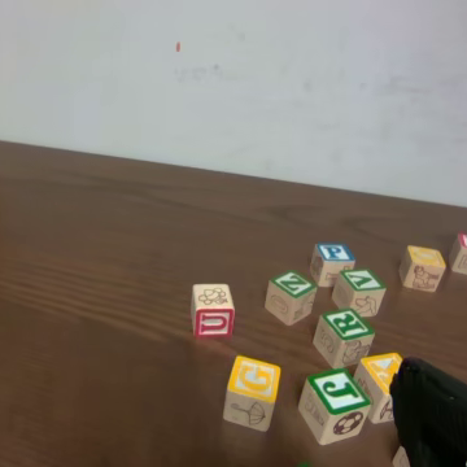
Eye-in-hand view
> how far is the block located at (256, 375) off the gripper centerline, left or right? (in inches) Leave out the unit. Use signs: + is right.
+1.8
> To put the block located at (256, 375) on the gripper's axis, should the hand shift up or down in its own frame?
down
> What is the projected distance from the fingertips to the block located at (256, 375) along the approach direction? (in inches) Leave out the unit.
5.1
